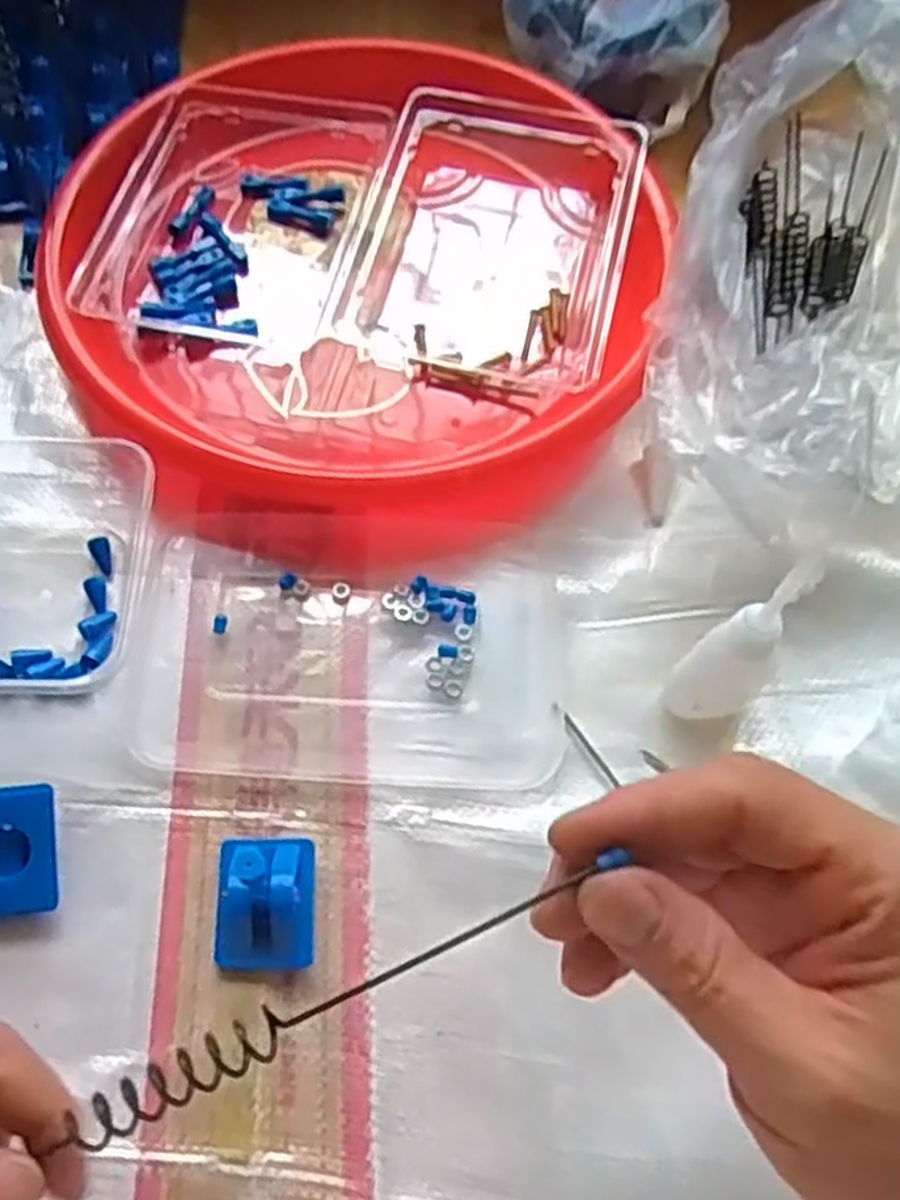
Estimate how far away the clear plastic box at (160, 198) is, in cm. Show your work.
Endpoints: (73, 309), (322, 100)
Actual size: about 16.4 cm
Apparent size = sqrt((322 - 73)^2 + (309 - 100)^2) = 325 px
Focal length: about 970 px
Distance = focal length * actual size / apparent size = 970 * 16.4 / 325 = 48.9 cm
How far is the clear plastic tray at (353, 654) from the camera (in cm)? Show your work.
Endpoints: (141, 654), (559, 683)
Actual size: about 17.2 cm
Apparent size = sqrt((559 - 141)^2 + (683 - 654)^2) = 419 px
Distance = focal length * actual size / apparent size = 970 * 17.2 / 419 = 39.8 cm
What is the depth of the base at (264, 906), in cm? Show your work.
Endpoints: (264, 839), (264, 973)
Actual size: about 4.7 cm
Apparent size = 973 - 839 = 134 px
Distance = focal length * actual size / apparent size = 970 * 4.7 / 134 = 34.0 cm
